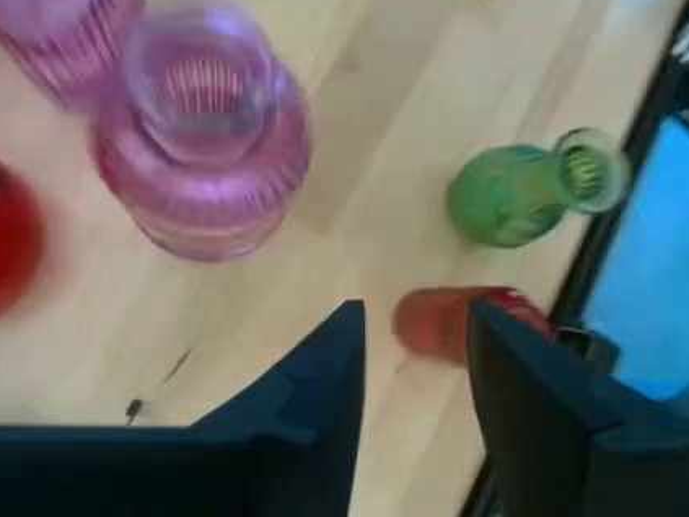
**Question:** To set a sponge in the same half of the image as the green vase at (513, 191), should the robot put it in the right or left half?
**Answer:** right

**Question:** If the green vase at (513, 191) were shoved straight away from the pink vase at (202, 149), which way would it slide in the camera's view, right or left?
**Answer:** right

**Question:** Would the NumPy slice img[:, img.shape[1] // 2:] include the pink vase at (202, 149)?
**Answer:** no

